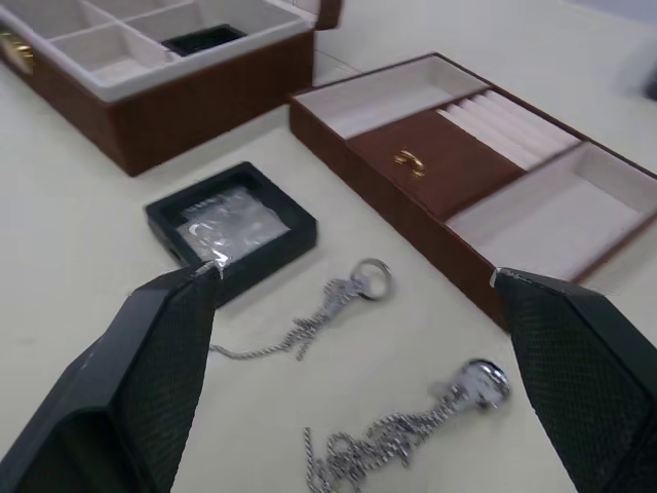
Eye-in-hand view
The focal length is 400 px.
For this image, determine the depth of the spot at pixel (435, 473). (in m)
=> Its depth is about 0.155m.
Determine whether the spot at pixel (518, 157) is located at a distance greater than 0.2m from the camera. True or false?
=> True
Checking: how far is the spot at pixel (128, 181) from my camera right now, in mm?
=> About 251mm.
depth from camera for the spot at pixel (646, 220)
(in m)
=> 0.223m.
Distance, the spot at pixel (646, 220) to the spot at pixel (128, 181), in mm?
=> Just about 310mm.
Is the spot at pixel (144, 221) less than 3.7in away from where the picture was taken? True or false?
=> False
